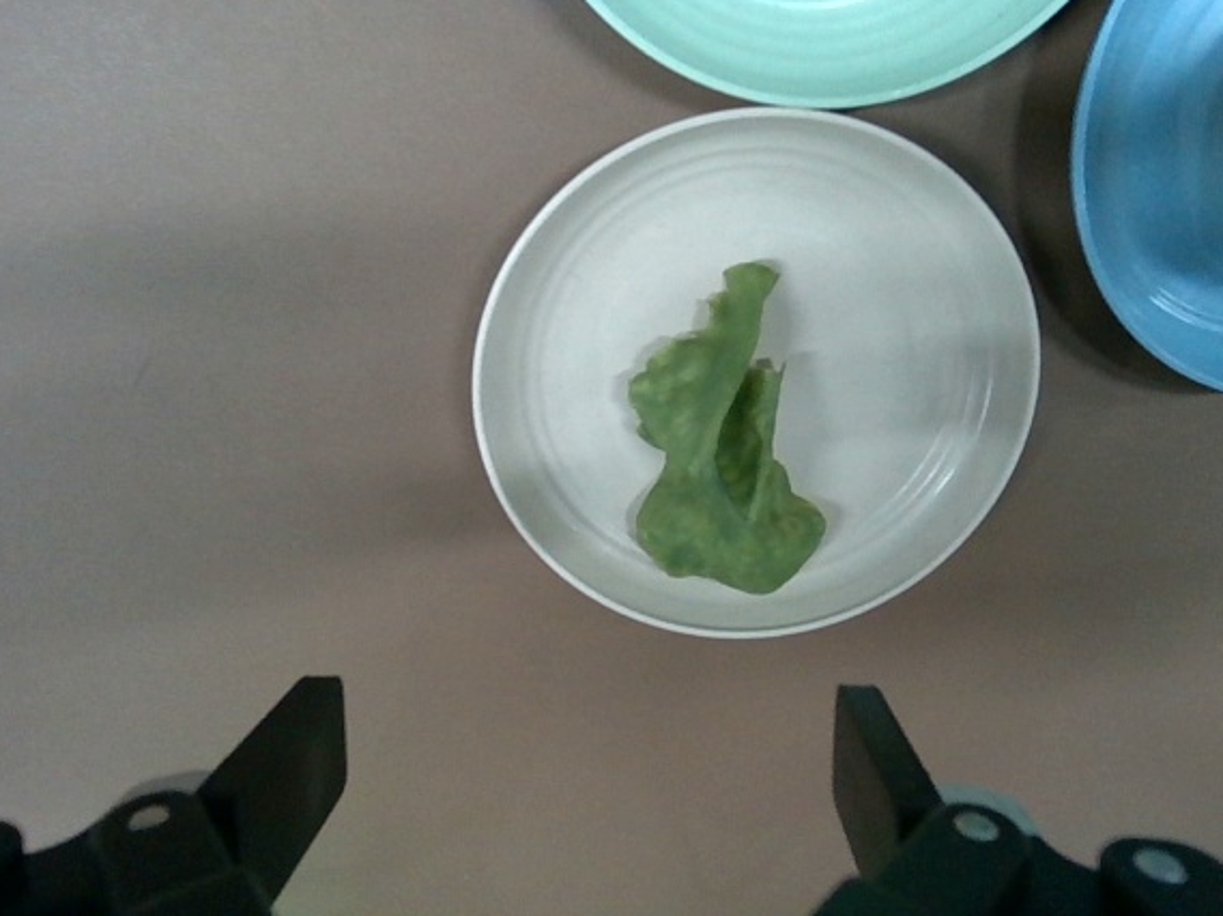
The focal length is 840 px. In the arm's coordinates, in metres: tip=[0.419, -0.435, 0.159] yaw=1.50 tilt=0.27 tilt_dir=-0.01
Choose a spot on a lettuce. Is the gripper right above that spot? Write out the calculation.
Lettuce: pixel (721, 463)
Spot straight below the gripper: (606, 422)
Error right in the image ≈ 0.040 m
Error up in the image ≈ -0.005 m
Image right, in the arm's axes = (cos(yaw), sin(yaw)) = (cos(1.50), sin(1.50)) = (0.071, 0.997)
Image up, in the arm's axes = (-sin(yaw), cos(yaw)) = (-0.997, 0.071)
Move = error right × image right + error up × image up = 0.040 × (0.071, 0.997) + (-0.005) × (-0.997, 0.071) = (0.008, 0.040) m
Goal = tip + move = (0.419, -0.435) + (0.008, 0.040) = (0.427, -0.395) m
Distance to move = √(0.008² + 0.040²) = 0.041 m
Lined up (within 0.02 m)? 0.041 ≥ 0.02, so no
